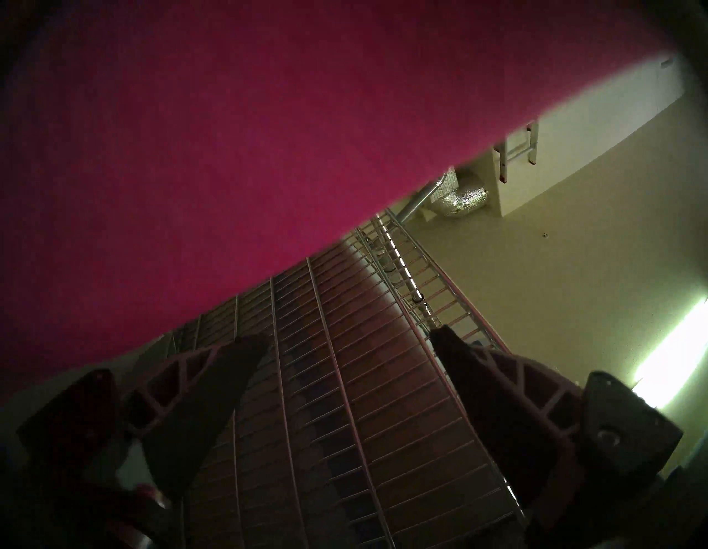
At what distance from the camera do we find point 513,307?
2107 millimetres

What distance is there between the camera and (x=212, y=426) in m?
0.075

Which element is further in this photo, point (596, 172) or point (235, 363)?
point (596, 172)

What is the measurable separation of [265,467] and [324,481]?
0.244 feet

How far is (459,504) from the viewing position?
166mm

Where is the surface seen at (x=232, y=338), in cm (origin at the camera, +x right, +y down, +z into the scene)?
(-18.6, 11.2, 41.4)

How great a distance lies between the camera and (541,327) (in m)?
1.897

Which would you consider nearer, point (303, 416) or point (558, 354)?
point (303, 416)

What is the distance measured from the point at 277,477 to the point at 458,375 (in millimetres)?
254

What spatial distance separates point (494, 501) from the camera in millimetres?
156

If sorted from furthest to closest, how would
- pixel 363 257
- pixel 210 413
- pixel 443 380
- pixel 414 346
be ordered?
pixel 363 257
pixel 414 346
pixel 443 380
pixel 210 413

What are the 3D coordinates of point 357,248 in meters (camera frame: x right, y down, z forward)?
(0.012, -0.031, 0.416)

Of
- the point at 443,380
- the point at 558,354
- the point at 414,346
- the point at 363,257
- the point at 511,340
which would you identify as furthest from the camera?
the point at 511,340

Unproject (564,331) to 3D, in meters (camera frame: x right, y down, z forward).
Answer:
(1.600, 0.475, 1.792)

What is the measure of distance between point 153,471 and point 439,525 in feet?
0.713

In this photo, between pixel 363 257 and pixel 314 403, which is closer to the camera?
pixel 314 403

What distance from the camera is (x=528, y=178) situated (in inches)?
96.86

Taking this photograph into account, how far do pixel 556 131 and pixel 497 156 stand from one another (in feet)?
2.302

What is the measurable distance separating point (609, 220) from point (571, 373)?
1525 millimetres

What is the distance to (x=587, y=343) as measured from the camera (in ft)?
5.407

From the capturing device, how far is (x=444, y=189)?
8.438ft

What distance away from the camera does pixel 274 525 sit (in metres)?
0.210

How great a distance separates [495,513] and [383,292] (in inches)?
9.47
